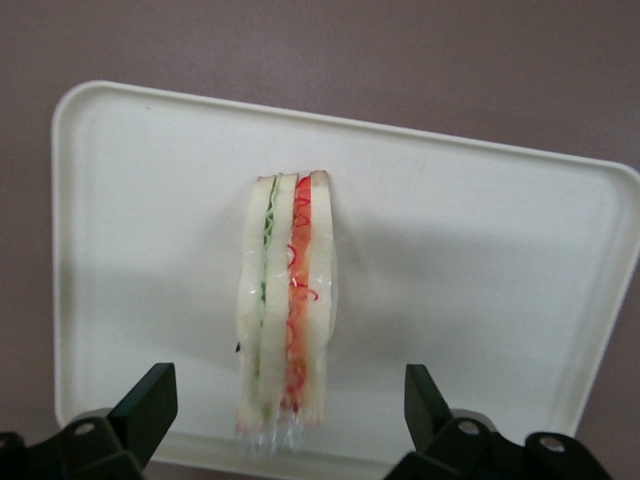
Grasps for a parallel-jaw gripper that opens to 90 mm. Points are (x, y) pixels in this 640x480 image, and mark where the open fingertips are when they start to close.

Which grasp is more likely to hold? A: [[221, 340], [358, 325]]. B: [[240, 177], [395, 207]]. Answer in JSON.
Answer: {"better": "A", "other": "slips"}

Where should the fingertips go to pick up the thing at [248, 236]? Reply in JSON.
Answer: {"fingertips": [[225, 292], [351, 290]]}

